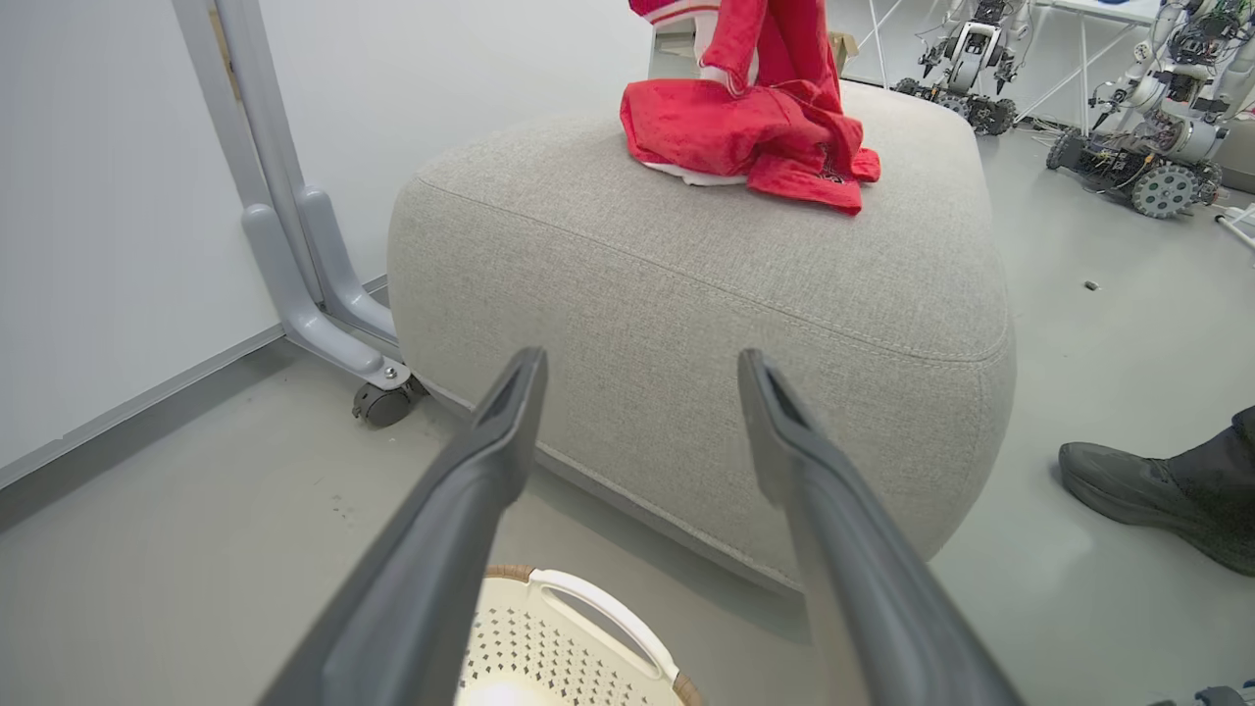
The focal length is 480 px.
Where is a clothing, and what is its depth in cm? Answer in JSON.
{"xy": [754, 126], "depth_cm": 36.5}
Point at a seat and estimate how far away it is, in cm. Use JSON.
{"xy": [705, 294], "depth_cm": 34.7}
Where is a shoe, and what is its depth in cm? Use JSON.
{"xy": [1128, 479], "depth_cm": 62.9}
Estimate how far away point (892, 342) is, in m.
0.313
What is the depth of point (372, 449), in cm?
62.2
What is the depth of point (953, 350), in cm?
30.9
